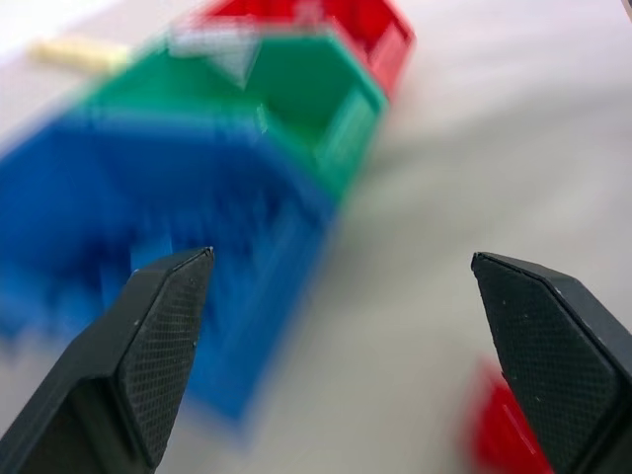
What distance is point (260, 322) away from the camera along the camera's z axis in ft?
0.540

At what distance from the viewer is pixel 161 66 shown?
30.2 centimetres

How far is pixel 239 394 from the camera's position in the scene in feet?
0.486

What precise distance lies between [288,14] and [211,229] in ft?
0.866

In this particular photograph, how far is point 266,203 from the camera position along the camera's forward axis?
209mm

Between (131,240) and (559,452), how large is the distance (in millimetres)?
236

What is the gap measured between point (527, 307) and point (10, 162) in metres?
0.233

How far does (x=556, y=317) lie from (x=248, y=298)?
0.118 m

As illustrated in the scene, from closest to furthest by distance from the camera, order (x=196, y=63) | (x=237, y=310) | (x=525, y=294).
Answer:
(x=525, y=294) < (x=237, y=310) < (x=196, y=63)

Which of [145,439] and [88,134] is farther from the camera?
[88,134]

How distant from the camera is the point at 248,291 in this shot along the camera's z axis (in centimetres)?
16.5

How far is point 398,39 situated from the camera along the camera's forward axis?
345mm

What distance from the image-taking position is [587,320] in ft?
0.213

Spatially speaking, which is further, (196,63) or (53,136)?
(196,63)

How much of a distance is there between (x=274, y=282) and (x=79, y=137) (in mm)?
144

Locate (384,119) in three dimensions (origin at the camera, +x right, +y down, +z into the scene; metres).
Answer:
(0.058, -0.101, 0.330)

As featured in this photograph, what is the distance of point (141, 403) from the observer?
6.2 centimetres

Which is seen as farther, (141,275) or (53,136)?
(53,136)

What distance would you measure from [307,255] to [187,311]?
0.382ft

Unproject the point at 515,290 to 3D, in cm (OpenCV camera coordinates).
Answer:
(4.2, 1.1, 8.2)

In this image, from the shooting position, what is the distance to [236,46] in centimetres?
29.6

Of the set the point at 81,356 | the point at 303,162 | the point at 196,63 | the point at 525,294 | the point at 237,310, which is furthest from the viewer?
the point at 196,63

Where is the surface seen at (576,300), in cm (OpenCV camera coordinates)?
(4.7, 1.1, 6.9)
